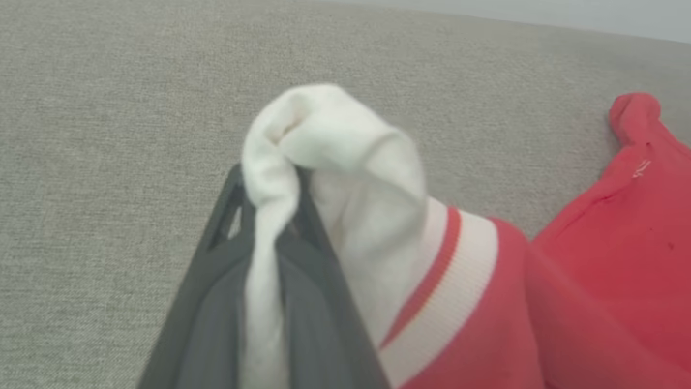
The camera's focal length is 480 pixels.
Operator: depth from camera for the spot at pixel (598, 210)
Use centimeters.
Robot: I'd estimate 27.1 cm.
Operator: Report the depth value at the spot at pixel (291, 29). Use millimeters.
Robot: It's about 368 mm away.
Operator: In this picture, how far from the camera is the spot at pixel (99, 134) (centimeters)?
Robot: Estimated at 23.9 cm.
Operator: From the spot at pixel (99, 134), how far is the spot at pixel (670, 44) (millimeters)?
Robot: approx 548 mm
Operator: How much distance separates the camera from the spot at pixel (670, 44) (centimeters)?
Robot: Approximately 50.5 cm.
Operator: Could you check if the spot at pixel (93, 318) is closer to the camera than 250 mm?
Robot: Yes
